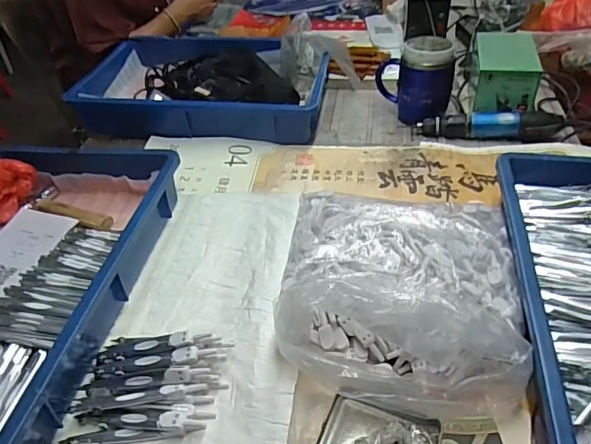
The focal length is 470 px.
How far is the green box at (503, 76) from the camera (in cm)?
78.3
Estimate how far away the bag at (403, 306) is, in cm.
47.7
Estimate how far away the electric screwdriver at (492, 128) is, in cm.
74.5
